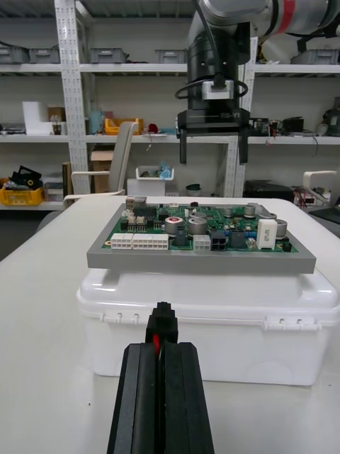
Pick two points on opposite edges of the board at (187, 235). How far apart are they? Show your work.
Real size ≈ 19.3 cm
Endpoints: (99, 234), (296, 238)
Size in the image = √((296 - 99)² + (238 - 234)²) = 197 px
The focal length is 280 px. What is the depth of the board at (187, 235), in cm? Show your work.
Distance from the camera = focal length × real size / size in the image = 280 × 19.3 / 197 = 27.4 cm
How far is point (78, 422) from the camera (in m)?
0.244
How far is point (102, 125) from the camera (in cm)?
260.4
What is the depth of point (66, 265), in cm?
51.9
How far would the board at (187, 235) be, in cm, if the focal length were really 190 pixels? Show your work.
Distance from the camera = focal length × real size / size in the image = 190 × 19.3 / 197 = 18.6 cm
